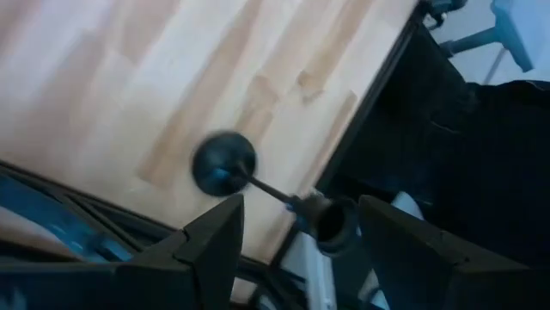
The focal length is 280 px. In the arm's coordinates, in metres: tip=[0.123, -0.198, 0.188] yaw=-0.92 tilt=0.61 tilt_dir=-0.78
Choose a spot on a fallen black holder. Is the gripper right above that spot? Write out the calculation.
Fallen black holder: at (259, 184)
Spot straight below the gripper: (173, 133)
Gap right in the picture ≈ 0.077 m
Gap up in the picture ≈ -0.060 m
Picture right, in the arm's axes = (cos(yaw), sin(yaw)) = (cos(-0.92), sin(-0.92)) = (0.606, -0.796)
Picture up, in the arm's axes = (-sin(yaw), cos(yaw)) = (0.796, 0.606)
Move = gap right × picture right + gap up × picture up = 0.077 × (0.606, -0.796) + (-0.060) × (0.796, 0.606) = (-0.001, -0.098) m
Target = tip + move = (0.123, -0.198) + (-0.001, -0.098) = (0.122, -0.296) m
Length of the move = √((-0.001)² + (-0.098)²) = 0.098 m
Lined up (within 0.02 m)? 0.098 ≥ 0.02, so no
